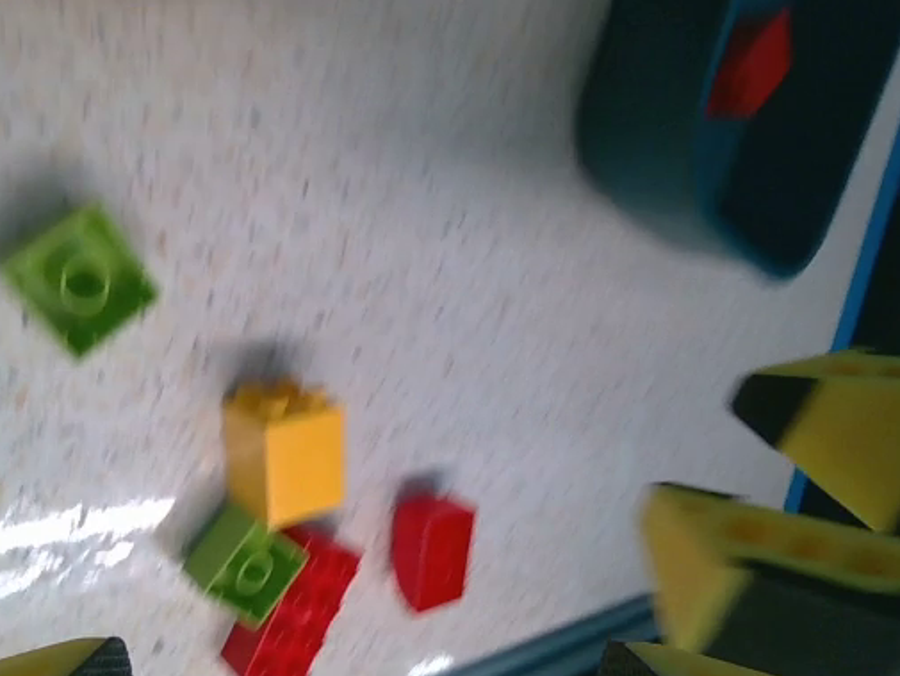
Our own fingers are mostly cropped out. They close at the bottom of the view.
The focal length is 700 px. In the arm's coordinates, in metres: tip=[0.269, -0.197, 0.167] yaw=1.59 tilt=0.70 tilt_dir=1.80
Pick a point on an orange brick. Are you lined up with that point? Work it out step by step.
Orange brick: at (284, 453)
Going straight down, the gripper lands at: (38, 400)
Gap right in the image ≈ 0.067 m
Gap up in the image ≈ -0.023 m
Image right, in the arm's axes = (cos(yaw), sin(yaw)) = (cos(1.59), sin(1.59)) = (-0.019, 1.000)
Image up, in the arm's axes = (-sin(yaw), cos(yaw)) = (-1.000, -0.019)
Move = gap right × image right + gap up × image up = 0.067 × (-0.019, 1.000) + (-0.023) × (-1.000, -0.019) = (0.022, 0.067) m
Goal = tip + move = (0.269, -0.197) + (0.022, 0.067) = (0.291, -0.130) m
Length of the move = √(0.022² + 0.067²) = 0.071 m
Lined up (within 0.02 m)? 0.071 ≥ 0.02, so no
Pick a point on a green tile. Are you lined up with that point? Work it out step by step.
Green tile: at (245, 564)
Going straight down, the gripper lands at: (38, 400)
Gap right in the image ≈ 0.055 m
Gap up in the image ≈ -0.066 m
Image right, in the arm's axes = (cos(yaw), sin(yaw)) = (cos(1.59), sin(1.59)) = (-0.019, 1.000)
Image up, in the arm's axes = (-sin(yaw), cos(yaw)) = (-1.000, -0.019)
Move = gap right × image right + gap up × image up = 0.055 × (-0.019, 1.000) + (-0.066) × (-1.000, -0.019) = (0.065, 0.056) m
Goal = tip + move = (0.269, -0.197) + (0.065, 0.056) = (0.334, -0.141) m
Length of the move = √(0.065² + 0.056²) = 0.086 m
Lined up (within 0.02 m)? 0.086 ≥ 0.02, so no
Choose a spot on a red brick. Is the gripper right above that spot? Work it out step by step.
Red brick: at (293, 609)
Going straight down, the gripper lands at: (38, 400)
Gap right in the image ≈ 0.076 m
Gap up in the image ≈ -0.095 m
Image right, in the arm's axes = (cos(yaw), sin(yaw)) = (cos(1.59), sin(1.59)) = (-0.019, 1.000)
Image up, in the arm's axes = (-sin(yaw), cos(yaw)) = (-1.000, -0.019)
Move = gap right × image right + gap up × image up = 0.076 × (-0.019, 1.000) + (-0.095) × (-1.000, -0.019) = (0.094, 0.078) m
Goal = tip + move = (0.269, -0.197) + (0.094, 0.078) = (0.363, -0.119) m
Length of the move = √(0.094² + 0.078²) = 0.122 m
Lined up (within 0.02 m)? 0.122 ≥ 0.02, so no
